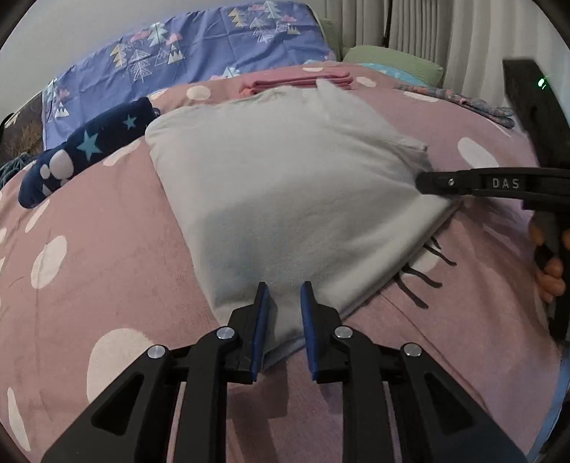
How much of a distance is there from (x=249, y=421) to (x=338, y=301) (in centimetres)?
7.6

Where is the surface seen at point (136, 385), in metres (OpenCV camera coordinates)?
(-0.048, 0.050, 0.050)

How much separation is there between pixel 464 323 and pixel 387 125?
0.617 feet

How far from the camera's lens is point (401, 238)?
0.133 metres

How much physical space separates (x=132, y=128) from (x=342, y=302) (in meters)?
0.419

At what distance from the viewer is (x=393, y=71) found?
675 millimetres

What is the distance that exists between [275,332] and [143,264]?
0.314 ft

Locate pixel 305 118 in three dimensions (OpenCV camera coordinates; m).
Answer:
(0.021, -0.117, 0.216)

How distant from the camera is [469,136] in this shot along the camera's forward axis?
214mm

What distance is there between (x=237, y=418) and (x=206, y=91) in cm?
67.7

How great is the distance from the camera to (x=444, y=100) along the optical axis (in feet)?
0.986

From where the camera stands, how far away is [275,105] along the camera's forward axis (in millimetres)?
245

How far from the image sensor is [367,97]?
290 millimetres

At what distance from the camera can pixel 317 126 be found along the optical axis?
0.667ft

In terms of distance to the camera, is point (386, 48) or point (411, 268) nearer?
point (411, 268)

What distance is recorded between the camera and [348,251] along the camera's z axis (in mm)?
130

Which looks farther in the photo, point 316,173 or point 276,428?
point 316,173

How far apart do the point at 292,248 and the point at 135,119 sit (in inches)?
14.96

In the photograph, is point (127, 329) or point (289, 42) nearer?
point (127, 329)

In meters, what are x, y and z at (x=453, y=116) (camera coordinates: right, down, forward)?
(0.259, -0.178, 0.248)

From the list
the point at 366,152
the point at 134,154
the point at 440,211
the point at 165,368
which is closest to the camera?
the point at 165,368

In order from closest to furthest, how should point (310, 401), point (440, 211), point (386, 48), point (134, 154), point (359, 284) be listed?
point (310, 401) < point (359, 284) < point (440, 211) < point (134, 154) < point (386, 48)

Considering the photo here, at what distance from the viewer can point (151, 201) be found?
0.171 meters
